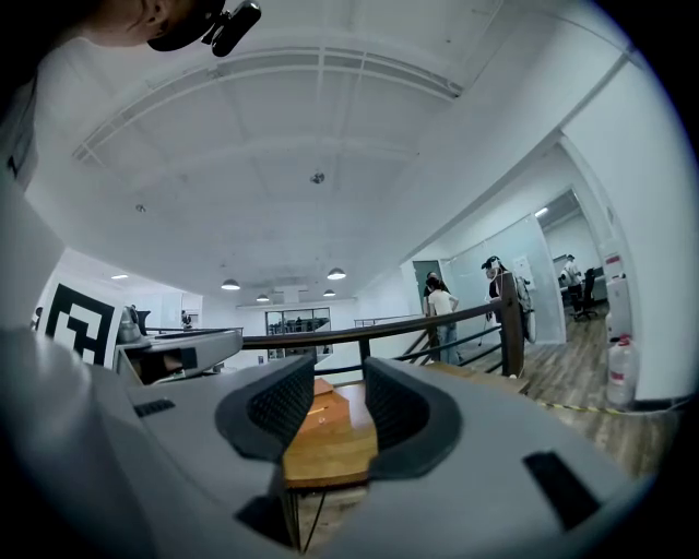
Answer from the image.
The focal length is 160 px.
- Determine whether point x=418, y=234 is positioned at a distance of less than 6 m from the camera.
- yes
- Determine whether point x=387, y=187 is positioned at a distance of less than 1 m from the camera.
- no
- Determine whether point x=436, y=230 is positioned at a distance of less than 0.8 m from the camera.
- no
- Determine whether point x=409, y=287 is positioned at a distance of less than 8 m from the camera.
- yes
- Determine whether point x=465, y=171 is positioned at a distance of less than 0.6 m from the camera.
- no
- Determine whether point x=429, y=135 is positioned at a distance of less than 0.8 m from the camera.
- no
